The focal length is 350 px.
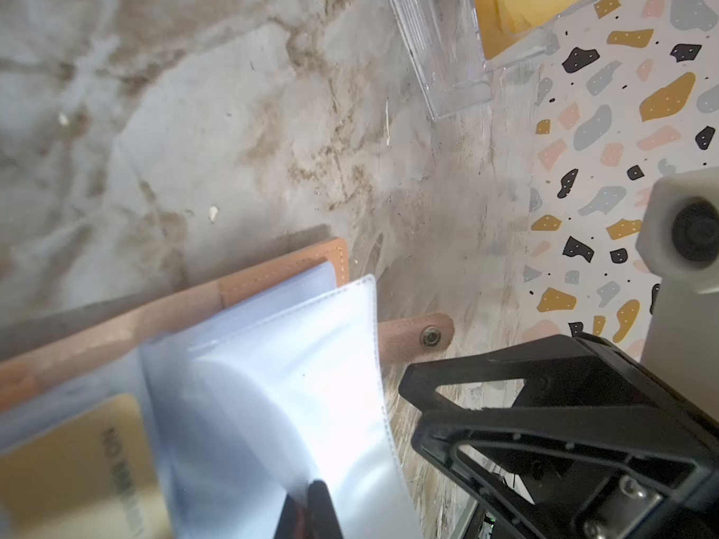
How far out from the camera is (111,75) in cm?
6.9

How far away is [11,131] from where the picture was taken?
5.5 centimetres

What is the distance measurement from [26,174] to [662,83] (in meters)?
0.75

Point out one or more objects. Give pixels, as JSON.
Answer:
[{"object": "clear stand", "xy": [436, 53]}, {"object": "gold credit card", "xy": [15, 480]}]

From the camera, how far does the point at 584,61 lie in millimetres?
627

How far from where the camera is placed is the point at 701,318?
5.60 inches

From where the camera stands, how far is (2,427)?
0.05m

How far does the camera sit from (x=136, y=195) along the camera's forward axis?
0.07 m

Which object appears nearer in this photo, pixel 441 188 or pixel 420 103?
pixel 420 103

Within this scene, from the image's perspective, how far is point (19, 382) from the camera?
0.177ft

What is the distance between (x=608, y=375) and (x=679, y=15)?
0.64 m

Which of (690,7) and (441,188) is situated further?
(690,7)

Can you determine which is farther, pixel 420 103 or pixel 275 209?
pixel 420 103

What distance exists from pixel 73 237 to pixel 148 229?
0.01 meters

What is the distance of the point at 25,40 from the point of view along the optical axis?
57 millimetres

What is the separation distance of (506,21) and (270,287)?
18.2 cm

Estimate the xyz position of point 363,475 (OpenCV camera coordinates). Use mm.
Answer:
(1, 74, 132)

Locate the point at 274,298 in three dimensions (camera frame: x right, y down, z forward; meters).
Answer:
(-0.026, 0.009, 0.105)
